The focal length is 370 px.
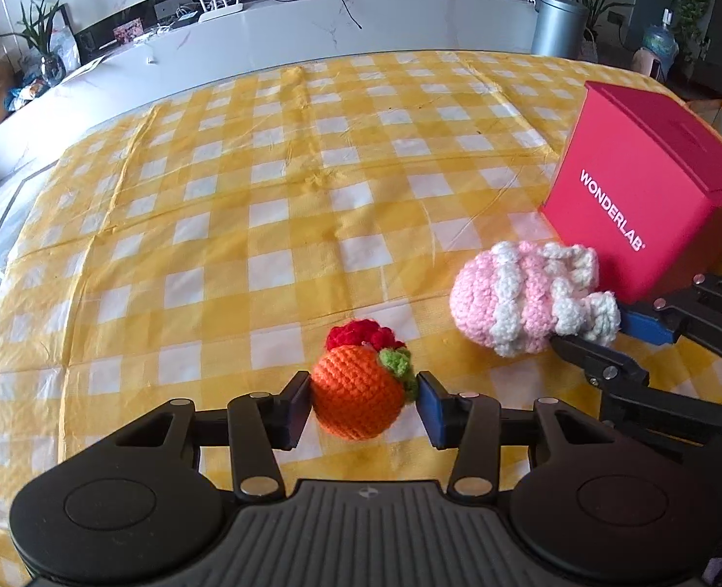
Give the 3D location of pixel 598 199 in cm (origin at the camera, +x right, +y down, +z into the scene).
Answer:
(14.9, -5.9, 19.0)

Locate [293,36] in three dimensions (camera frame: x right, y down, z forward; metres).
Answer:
(-0.280, -1.044, 1.205)

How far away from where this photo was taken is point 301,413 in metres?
0.12

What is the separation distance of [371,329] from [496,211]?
0.16m

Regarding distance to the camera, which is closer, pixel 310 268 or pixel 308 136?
pixel 310 268

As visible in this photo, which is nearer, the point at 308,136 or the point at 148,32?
the point at 308,136

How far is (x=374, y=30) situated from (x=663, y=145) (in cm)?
152.7

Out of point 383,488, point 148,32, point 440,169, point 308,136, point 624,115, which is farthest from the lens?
point 148,32

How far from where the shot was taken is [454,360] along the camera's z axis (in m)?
0.19

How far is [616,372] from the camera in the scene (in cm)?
12.4

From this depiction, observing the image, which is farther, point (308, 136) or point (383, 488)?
point (308, 136)

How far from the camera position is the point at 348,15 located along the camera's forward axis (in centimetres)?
117.4

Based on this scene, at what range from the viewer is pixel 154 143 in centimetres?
33.5

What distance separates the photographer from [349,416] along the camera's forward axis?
12.4cm

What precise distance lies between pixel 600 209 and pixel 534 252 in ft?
0.21

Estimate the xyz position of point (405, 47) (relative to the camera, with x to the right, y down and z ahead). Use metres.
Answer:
(0.191, -1.083, 1.341)

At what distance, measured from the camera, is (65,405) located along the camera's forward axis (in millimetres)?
179

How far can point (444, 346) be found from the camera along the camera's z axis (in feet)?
0.65

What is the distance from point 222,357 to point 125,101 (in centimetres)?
162.4

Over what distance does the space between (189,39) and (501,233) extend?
4.944 ft

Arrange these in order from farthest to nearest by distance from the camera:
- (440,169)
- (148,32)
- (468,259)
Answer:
(148,32) → (440,169) → (468,259)

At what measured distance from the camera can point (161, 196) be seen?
0.28 metres

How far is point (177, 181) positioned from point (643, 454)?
0.35m
